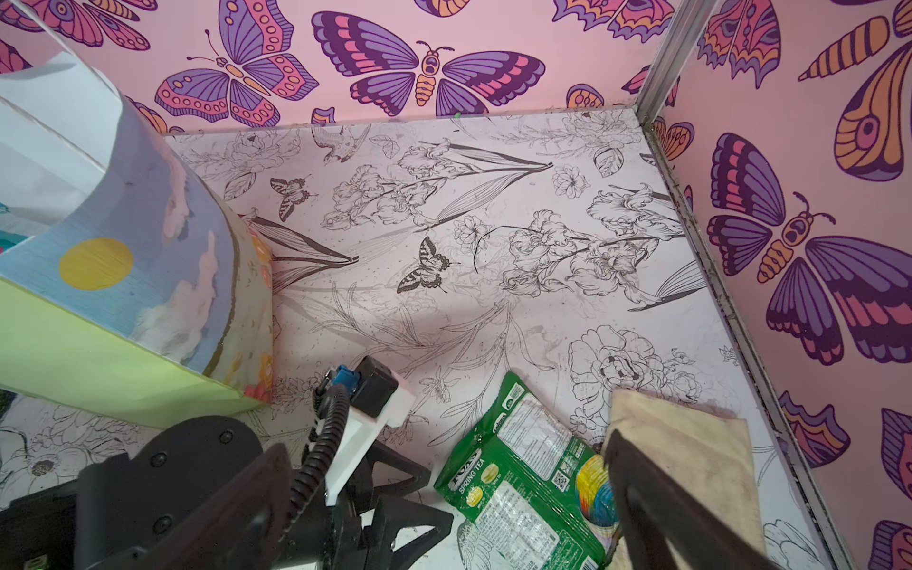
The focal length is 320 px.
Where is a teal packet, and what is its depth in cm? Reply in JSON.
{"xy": [524, 478], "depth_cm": 29.2}
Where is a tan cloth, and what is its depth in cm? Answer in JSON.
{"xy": [695, 444], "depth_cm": 31.7}
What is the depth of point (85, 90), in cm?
19.4
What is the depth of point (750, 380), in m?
0.358
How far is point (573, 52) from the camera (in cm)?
53.3
